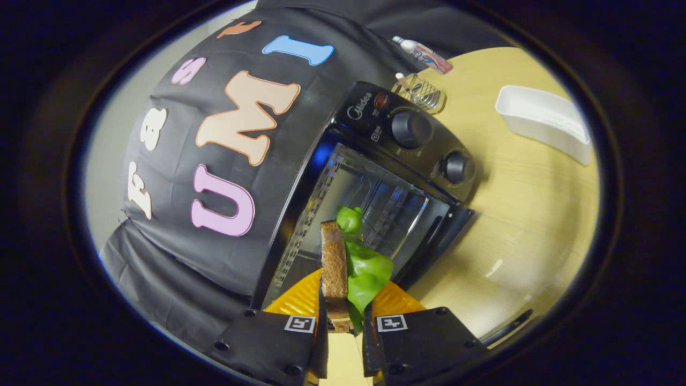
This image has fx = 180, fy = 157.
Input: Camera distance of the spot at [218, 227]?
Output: 55.1 centimeters
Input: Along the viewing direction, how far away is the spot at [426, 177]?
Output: 14.5 centimeters
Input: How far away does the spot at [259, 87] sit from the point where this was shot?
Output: 42.6 centimeters
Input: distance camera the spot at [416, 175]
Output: 14.4 centimeters
